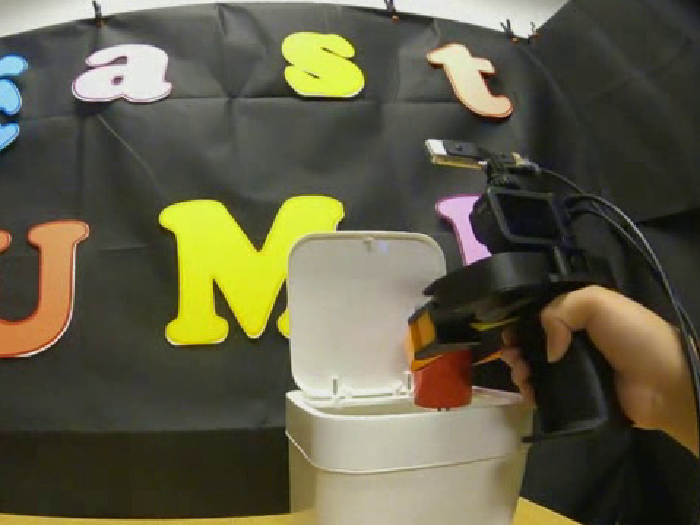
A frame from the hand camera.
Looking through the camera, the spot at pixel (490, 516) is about 30.2 cm away.
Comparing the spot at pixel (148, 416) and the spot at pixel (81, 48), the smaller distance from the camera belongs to the spot at pixel (148, 416).
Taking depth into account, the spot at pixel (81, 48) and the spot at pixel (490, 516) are 113.2 cm apart.
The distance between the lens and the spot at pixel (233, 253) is 77.9 cm.
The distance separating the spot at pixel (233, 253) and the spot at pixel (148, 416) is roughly 34.0 cm.
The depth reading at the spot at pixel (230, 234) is 78.9 cm.
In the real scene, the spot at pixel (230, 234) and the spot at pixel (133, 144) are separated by 27.0 cm, point to point.
